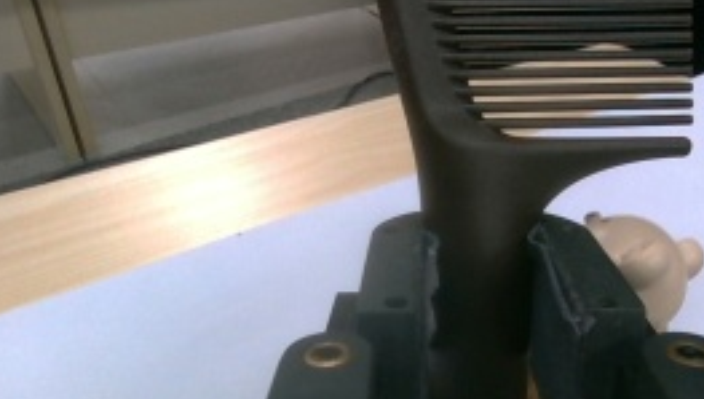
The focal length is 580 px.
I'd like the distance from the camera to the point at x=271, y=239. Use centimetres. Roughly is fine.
25 cm
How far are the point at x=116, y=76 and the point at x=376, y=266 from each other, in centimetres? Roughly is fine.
179 cm
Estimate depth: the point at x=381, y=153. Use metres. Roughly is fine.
0.34 m
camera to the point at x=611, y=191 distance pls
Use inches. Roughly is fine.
11 in
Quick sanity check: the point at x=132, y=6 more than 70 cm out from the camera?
yes
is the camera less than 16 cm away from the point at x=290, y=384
yes
